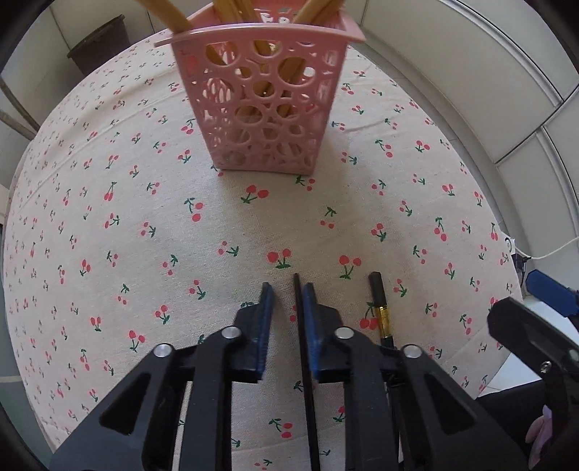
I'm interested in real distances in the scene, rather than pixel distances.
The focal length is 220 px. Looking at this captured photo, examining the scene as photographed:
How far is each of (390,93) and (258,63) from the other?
18.4 cm

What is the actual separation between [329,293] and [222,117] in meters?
0.11

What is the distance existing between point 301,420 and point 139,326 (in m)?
0.12

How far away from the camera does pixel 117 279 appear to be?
0.12 metres

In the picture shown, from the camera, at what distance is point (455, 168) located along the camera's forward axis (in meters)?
0.16

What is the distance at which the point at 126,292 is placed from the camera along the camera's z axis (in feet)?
0.39

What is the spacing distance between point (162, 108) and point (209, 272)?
167 mm

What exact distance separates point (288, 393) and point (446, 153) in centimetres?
23.5

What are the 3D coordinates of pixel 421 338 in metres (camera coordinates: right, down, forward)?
(0.089, 0.069, 0.121)

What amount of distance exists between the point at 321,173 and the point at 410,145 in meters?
0.09

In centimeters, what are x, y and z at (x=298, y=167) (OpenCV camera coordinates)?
(0.5, -4.4, 14.0)

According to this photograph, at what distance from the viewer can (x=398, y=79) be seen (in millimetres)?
576

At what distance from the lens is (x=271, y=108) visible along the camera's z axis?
3.62 inches

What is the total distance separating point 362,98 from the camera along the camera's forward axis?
6.89 inches

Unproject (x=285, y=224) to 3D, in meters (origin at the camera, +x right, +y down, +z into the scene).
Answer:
(-0.003, -0.008, 0.138)

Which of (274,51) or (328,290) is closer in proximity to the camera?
(274,51)

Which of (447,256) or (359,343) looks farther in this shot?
(447,256)

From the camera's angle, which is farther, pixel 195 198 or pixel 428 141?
pixel 428 141

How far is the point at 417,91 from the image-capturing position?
1.860 ft

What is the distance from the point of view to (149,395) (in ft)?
0.14

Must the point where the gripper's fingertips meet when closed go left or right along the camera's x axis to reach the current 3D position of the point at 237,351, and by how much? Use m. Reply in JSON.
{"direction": "left", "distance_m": 0.019}

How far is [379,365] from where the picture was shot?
6.0cm

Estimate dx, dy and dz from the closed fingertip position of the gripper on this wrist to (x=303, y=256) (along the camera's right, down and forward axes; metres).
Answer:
(0.009, -0.023, 0.002)

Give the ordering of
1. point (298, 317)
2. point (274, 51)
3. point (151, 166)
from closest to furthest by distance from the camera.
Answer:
point (274, 51), point (298, 317), point (151, 166)

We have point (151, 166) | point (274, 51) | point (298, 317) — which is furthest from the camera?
point (151, 166)

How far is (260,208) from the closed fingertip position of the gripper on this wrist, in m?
0.06

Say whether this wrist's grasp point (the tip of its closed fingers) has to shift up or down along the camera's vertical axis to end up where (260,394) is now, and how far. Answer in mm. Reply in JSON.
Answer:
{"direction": "down", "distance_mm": 60}
